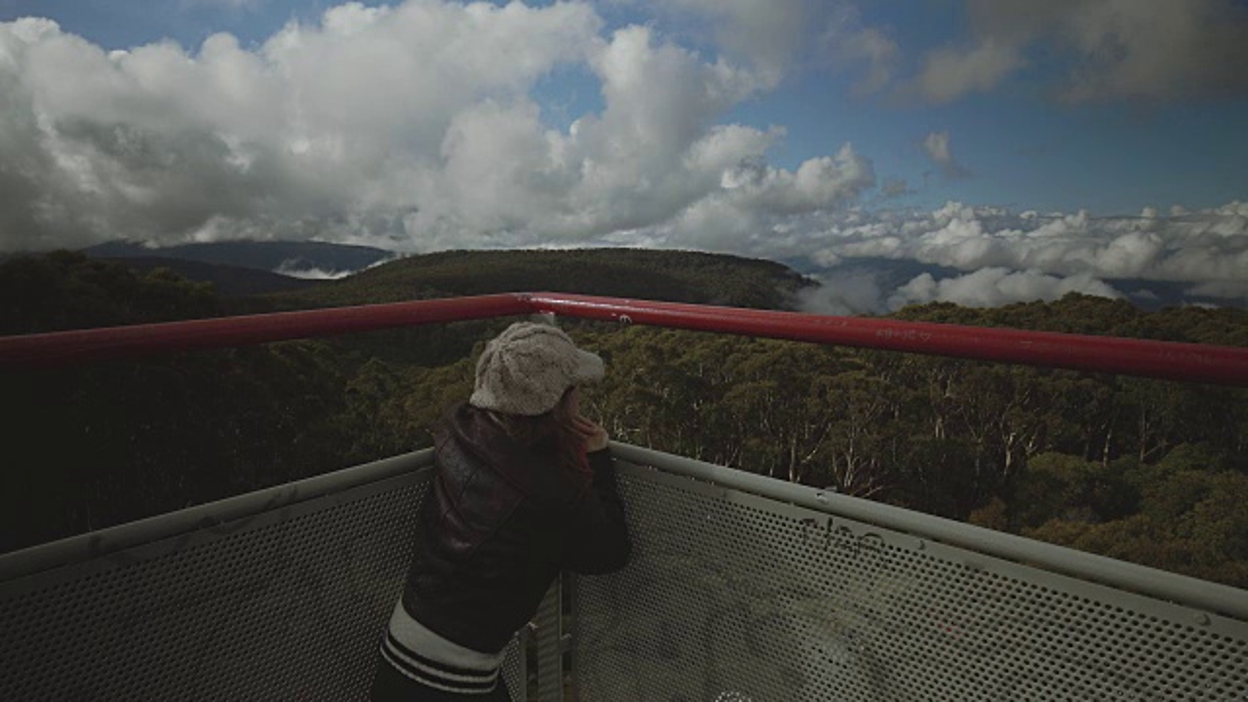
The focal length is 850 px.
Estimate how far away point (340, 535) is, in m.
1.714
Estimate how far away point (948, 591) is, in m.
1.426
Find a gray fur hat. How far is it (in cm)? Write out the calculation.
Pixel: (531, 369)
Endpoints: (476, 385), (597, 355)
Span in pixels = sqrt((597 - 476)^2 + (385 - 355)^2) = 125 px
Actual span ≈ 25.8 cm
Distance from the camera = focal length * actual span / span in pixels = 850 * 25.8 / 125 = 175.4 cm
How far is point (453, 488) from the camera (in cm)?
178.6
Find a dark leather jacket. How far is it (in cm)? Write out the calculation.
Pixel: (506, 531)
Endpoints: (426, 624), (597, 451)
Span in pixels = sqrt((597 - 426)^2 + (624 - 451)^2) = 243 px
Actual span ≈ 50.5 cm
Distance from the camera = focal length * actual span / span in pixels = 850 * 50.5 / 243 = 176.6 cm
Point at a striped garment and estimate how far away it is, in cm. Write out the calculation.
Pixel: (437, 658)
Endpoints: (387, 634), (496, 685)
Span in pixels = sqrt((496 - 387)^2 + (685 - 634)^2) = 120 px
Actual span ≈ 24.9 cm
Distance from the camera = focal length * actual span / span in pixels = 850 * 24.9 / 120 = 176.4 cm
